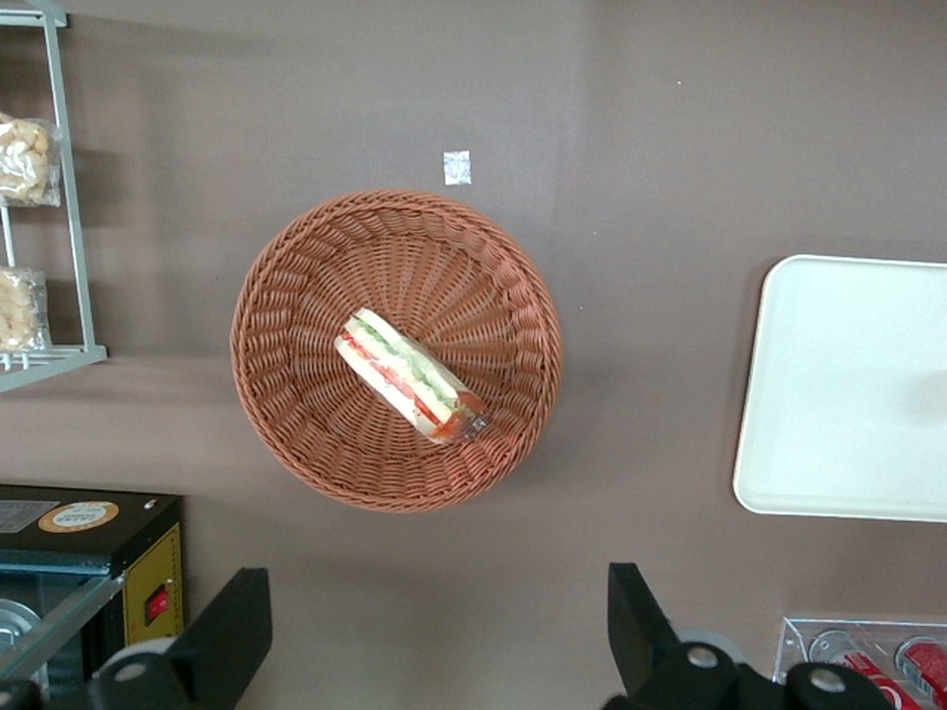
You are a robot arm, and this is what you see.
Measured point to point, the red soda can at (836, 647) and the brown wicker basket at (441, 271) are 57.5 cm apart.
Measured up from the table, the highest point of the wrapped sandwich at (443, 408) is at 12.1 cm.
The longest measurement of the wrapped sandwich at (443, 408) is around 16.2 cm.
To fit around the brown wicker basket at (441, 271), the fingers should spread 29.2 cm.
